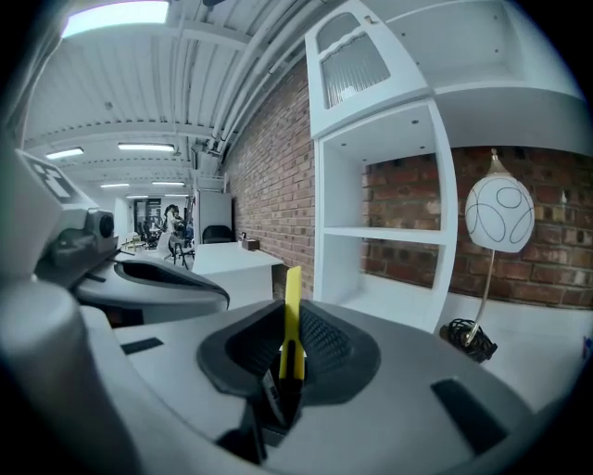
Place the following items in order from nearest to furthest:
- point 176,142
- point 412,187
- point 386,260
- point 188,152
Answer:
point 412,187, point 386,260, point 176,142, point 188,152

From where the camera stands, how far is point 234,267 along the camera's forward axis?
2.744 feet

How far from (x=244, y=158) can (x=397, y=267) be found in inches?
83.36

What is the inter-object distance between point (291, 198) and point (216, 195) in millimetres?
1605

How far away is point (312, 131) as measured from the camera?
1.090 feet

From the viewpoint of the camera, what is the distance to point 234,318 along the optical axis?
6.7 cm

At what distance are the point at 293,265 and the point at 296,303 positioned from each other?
87.8cm

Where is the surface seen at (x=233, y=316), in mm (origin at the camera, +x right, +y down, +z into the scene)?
(-35, 48, 69)

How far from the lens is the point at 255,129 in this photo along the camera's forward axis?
1468 millimetres

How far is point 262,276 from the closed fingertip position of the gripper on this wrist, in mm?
884

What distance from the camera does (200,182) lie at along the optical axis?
8.108 feet

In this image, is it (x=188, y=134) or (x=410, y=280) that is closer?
(x=410, y=280)

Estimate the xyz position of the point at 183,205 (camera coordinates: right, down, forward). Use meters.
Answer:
(-3.456, -0.845, 3.638)

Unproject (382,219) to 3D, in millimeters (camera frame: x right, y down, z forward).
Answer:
(341, -52, 495)

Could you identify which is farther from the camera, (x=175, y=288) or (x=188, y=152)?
(x=188, y=152)

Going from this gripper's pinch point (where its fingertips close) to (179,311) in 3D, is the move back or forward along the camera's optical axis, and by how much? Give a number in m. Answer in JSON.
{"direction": "back", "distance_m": 0.043}

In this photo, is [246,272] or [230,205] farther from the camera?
[230,205]

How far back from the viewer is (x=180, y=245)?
2.542 metres

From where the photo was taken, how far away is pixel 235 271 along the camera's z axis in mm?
809

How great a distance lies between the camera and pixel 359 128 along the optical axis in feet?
0.833

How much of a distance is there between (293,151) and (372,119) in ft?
2.609

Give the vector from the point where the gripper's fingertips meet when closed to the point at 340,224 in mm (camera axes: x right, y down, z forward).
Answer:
(138, -78, 284)

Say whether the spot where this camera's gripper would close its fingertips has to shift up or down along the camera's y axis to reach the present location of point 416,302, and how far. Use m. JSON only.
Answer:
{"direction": "down", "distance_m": 0.165}

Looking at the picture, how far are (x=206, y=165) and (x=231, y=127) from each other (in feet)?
6.754

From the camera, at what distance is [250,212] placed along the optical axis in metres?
1.607

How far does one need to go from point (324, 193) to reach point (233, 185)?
234.5 cm

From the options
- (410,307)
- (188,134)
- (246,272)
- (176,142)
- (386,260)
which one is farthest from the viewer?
(176,142)
